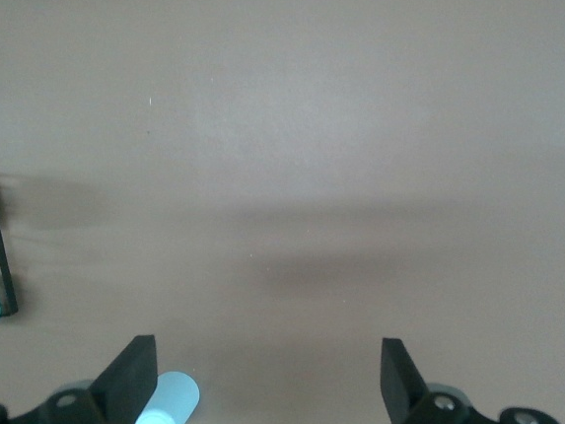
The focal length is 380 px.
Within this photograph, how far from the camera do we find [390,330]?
0.572 meters

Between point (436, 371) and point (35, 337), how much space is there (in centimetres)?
62.2

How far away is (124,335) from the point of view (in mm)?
595

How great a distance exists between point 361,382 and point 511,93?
478 millimetres

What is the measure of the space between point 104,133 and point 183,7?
209 mm

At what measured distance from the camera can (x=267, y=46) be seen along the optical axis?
1.721ft

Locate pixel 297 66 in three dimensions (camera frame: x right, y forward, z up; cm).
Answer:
(2.1, 52.6, 20.2)

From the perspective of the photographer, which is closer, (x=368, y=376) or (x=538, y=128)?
(x=538, y=128)

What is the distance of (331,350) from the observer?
581 millimetres

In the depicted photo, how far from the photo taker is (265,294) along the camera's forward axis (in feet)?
1.884

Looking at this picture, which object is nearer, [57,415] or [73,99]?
[57,415]

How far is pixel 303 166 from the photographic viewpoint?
0.545 meters

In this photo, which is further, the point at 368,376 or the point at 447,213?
the point at 368,376

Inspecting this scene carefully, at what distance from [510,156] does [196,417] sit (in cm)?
61.8

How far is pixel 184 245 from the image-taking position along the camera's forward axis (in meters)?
0.570

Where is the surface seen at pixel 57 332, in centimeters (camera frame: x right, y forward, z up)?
(-34.6, 60.0, -18.6)

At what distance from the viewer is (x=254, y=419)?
0.603m
